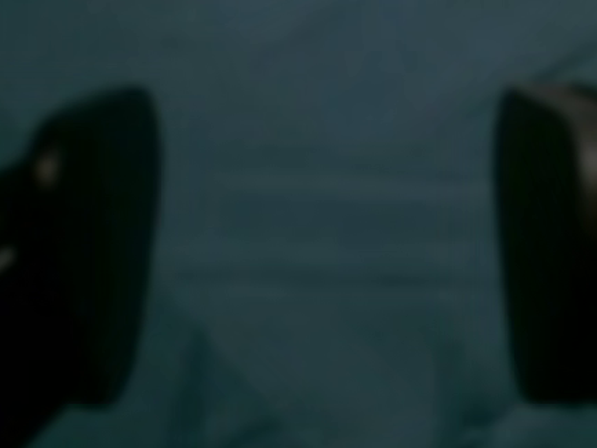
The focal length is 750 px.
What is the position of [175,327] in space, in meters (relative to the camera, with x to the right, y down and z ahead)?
(-0.027, 0.023, 0.173)

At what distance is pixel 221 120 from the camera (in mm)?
170

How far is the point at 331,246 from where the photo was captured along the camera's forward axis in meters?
0.175

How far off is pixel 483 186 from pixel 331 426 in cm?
6.8

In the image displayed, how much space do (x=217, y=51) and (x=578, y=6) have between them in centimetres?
8.8

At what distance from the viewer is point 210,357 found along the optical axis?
174mm

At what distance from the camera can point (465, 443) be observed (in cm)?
18.2

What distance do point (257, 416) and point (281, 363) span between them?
0.54 inches

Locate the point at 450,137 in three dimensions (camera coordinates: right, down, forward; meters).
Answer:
(0.036, -0.021, 0.176)

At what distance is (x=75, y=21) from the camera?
0.543 feet

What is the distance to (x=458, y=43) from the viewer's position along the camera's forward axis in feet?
0.574

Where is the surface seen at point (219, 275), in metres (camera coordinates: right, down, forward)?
(-0.017, 0.011, 0.172)

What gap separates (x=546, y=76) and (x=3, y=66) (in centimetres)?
12.5

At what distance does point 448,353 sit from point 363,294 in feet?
0.085

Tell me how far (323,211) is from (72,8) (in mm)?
71

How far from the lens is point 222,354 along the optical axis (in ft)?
0.572

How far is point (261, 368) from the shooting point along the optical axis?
0.176 metres

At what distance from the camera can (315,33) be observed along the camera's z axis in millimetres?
171
